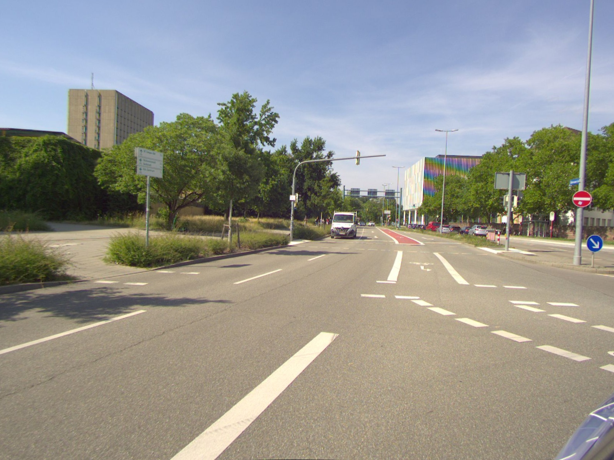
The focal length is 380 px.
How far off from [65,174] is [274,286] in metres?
25.3

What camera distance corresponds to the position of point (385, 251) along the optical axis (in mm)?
19862

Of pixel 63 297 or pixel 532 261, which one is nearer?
pixel 63 297

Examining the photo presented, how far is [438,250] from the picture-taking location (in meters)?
21.0

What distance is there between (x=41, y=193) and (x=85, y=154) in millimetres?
5052

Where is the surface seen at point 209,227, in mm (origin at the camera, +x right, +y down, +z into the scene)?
(-7430, -149, 28815)

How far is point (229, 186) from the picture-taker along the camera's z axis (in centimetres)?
1638

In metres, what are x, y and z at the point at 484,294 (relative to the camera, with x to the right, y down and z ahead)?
(3.75, 1.32, 8.18)

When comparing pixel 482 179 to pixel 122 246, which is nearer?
pixel 122 246

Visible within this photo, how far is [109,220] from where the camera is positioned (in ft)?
92.2

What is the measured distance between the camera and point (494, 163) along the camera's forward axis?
77.5 metres

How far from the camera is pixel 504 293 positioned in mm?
8329

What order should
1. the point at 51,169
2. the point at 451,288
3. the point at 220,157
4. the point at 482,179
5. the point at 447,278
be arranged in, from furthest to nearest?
the point at 482,179 → the point at 51,169 → the point at 220,157 → the point at 447,278 → the point at 451,288

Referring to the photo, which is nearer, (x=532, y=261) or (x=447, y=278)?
(x=447, y=278)

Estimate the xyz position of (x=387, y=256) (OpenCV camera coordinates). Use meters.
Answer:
(3.57, 1.12, 16.98)

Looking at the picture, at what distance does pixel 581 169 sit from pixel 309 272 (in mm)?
58389

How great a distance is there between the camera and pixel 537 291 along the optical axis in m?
8.72

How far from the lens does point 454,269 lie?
12626 millimetres

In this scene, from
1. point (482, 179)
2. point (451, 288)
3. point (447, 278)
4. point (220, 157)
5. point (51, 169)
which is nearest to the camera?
point (451, 288)

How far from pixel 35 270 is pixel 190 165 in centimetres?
1742

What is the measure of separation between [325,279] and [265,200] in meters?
30.5

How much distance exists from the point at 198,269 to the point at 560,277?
10.4 metres

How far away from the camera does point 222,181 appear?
52.2 feet
